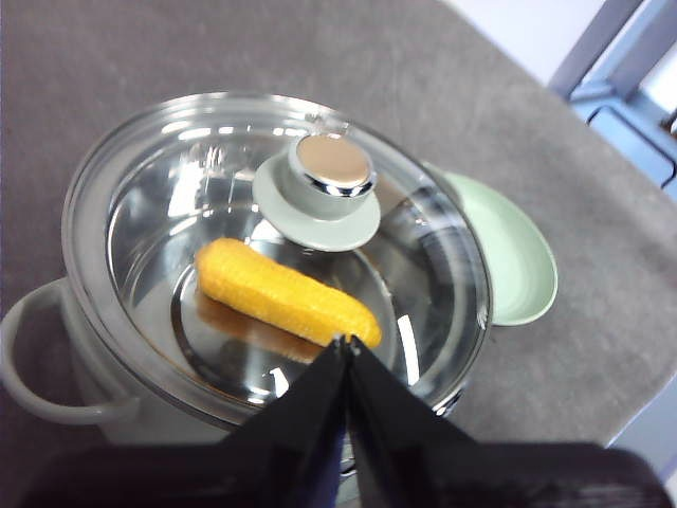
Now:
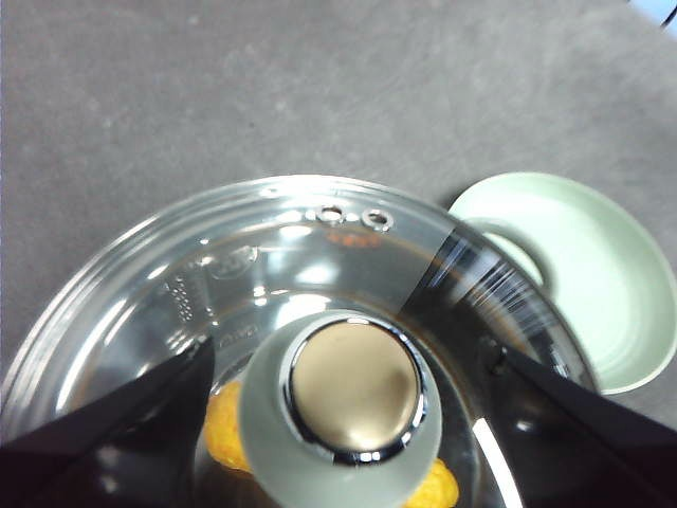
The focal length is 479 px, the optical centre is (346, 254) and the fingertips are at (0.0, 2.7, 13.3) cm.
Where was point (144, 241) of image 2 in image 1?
[184, 112]
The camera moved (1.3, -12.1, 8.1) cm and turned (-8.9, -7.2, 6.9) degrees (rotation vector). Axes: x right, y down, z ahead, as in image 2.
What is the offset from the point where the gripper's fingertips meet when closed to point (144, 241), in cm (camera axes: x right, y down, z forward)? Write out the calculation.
In image 1: (184, 112)
Lens distortion: small
Without the rotation = (184, 112) rotated by (8.9, 7.2, -6.9) degrees = (221, 52)
Disparity in y = 52 - 241 = -189 px
Pixels from centre = 52 - 254 = -202 px
Depth = (focal length · move down - pixels from centre · move ahead) / disparity = (479 · (-12.1) - (-202) · 8.1) / (-189) = (-5795.9 - (-1636.2)) / (-189) = -4159.7 / (-189) = 22.0 cm
Right of the camera = (x - centre x) · depth / focal length = (144 - 346) · 22.0 / 479 = -9.3 cm
Down from the camera = (y - centre y) · depth / focal length = (241 - 254) · 22.0 / 479 = -0.6 cm
Offset = (right, down, depth) - fingertips = (-9.3, -0.6, 22.0) - (0.0, 2.7, 13.3) = (-9.3, -3.3, 8.7) cm
Would closing now pinch that exact spot? no
